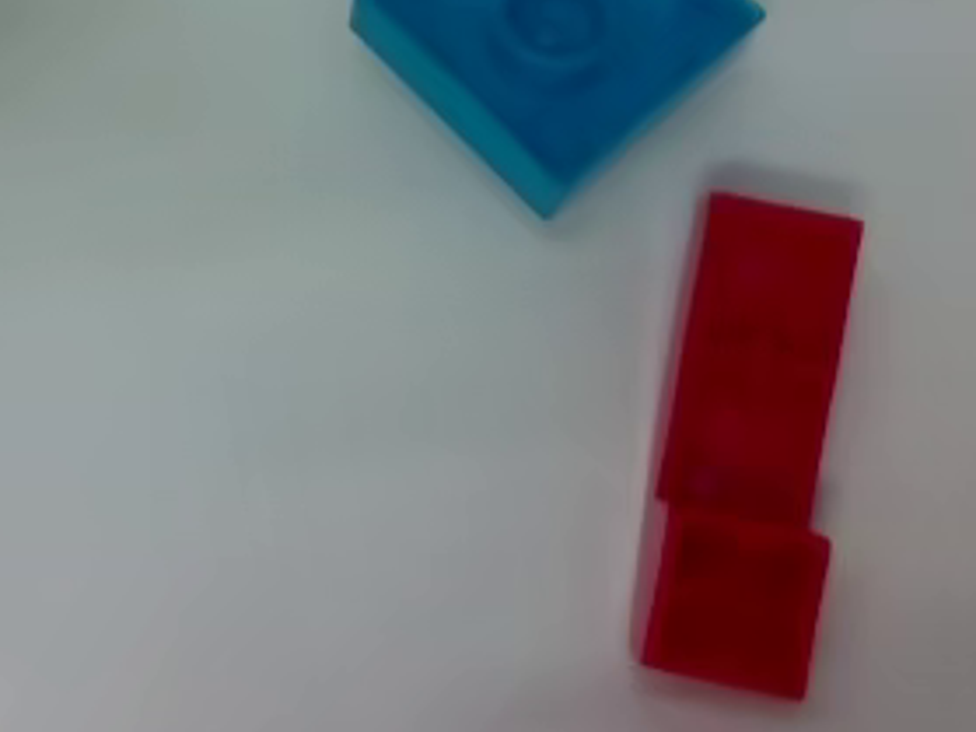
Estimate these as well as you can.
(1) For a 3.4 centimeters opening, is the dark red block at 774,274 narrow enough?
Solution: Yes
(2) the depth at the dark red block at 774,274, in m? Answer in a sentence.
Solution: The dark red block at 774,274 sits 0.216 meters from the camera.
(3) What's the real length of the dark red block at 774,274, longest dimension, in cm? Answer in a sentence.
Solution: The real-world length of the dark red block at 774,274 comes to approximately 3.2 centimeters.
